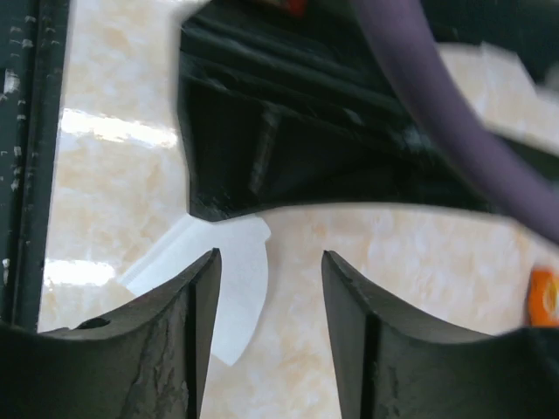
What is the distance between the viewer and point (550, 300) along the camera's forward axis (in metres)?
0.363

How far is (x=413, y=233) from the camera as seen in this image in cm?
32.8

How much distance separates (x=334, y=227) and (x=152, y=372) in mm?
250

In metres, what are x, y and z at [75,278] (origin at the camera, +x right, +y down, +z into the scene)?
(-0.150, 0.049, 0.250)

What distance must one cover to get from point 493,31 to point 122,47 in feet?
0.786

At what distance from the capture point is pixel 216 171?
11.0cm

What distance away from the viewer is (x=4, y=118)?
0.224 m

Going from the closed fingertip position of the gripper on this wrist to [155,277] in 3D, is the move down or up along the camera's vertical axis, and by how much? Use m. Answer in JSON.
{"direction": "down", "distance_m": 0.030}

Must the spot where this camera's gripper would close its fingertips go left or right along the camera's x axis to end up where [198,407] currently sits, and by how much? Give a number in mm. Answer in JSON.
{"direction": "left", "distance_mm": 22}

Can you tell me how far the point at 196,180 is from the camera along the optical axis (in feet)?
0.383

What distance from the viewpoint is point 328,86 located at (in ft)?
0.220

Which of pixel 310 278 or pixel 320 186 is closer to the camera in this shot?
pixel 320 186

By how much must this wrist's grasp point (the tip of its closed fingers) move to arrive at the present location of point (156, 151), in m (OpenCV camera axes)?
(-0.088, -0.066, 0.106)

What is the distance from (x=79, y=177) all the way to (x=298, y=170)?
0.206 meters

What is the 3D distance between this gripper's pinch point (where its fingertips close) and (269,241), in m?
0.140

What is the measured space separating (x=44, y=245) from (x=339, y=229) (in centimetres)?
23.1

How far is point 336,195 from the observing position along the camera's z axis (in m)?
0.100

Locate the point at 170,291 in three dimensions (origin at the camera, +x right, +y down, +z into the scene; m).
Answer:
(-0.030, 0.022, 0.096)

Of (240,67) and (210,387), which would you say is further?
(210,387)

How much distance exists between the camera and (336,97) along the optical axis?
0.223 feet

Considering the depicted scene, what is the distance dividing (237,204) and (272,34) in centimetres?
6.5

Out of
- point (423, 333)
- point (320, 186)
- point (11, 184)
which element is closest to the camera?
point (423, 333)

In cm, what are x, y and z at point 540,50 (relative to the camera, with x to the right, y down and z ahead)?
(6.2, -3.9, 8.1)

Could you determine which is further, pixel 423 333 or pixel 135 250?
pixel 135 250

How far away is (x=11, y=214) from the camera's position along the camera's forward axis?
0.762 feet

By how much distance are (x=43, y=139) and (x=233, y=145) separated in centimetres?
20.6

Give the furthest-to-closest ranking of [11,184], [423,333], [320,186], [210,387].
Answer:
[210,387] > [11,184] > [320,186] > [423,333]
